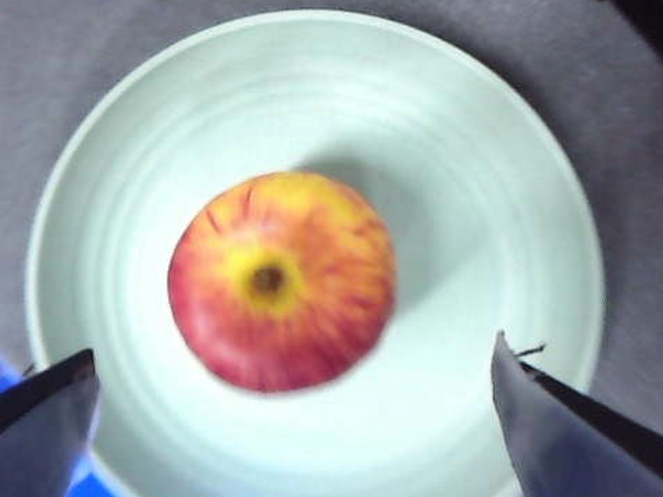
(1) Estimate the real-world distance between the apple at (282,279) and the green plate at (123,235). (in inches)
Solution: 3.5 inches
(2) Depth reading at the green plate at (123,235), in inches?
Solution: 9.2 inches
(3) Estimate the camera's range to the apple at (282,279). (in inches)
Solution: 6.9 inches
(4) Who's closer to the camera, pixel (116,344) or pixel (232,286)?
Solution: Pixel (232,286)
(5) Depth estimate for pixel (131,299), please. (in inches)
Solution: 9.4 inches
(6) Between pixel (271,7) and pixel (131,299), what's the distance, in inches?
Solution: 4.9 inches
(7) What's the distance to pixel (125,408) from the camera position, in inches?
Solution: 9.4 inches
(8) please estimate depth for pixel (271,7)
(in inches)
Solution: 9.3 inches
